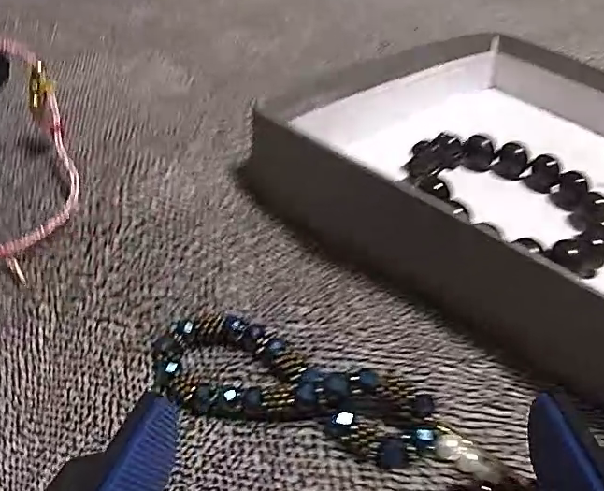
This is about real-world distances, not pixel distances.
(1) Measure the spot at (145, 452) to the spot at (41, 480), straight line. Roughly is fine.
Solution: Roughly 5cm.
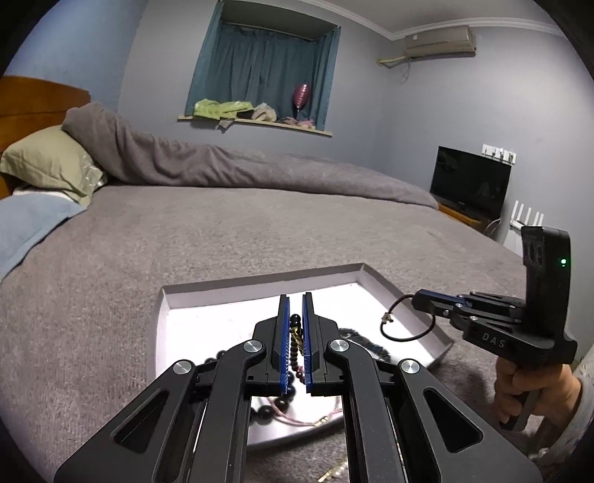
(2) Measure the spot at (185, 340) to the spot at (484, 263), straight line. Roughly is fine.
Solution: Roughly 72cm.
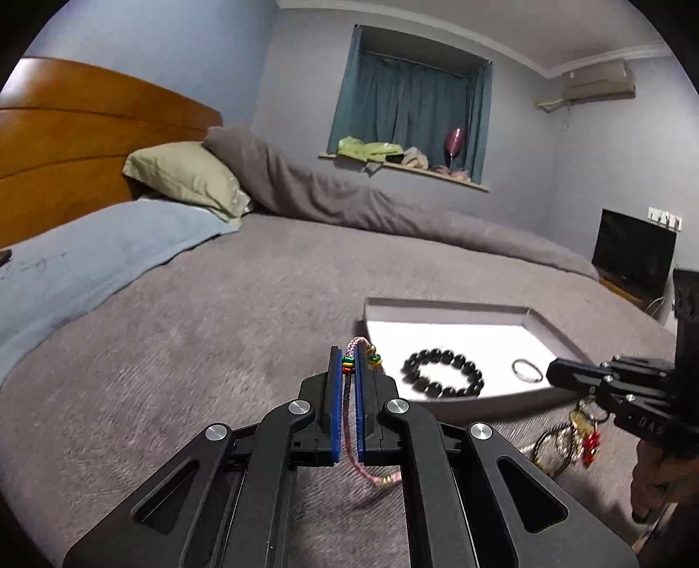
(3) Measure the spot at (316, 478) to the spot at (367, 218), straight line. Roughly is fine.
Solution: Roughly 88cm.
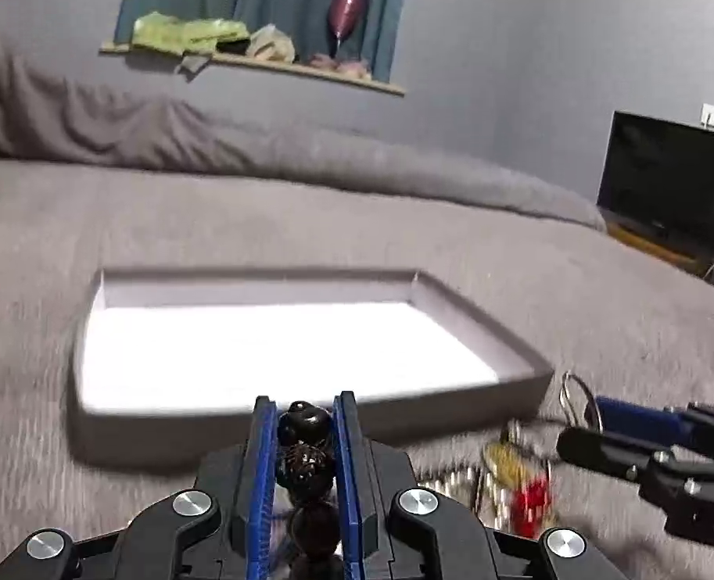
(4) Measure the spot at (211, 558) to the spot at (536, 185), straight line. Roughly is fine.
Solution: Roughly 134cm.
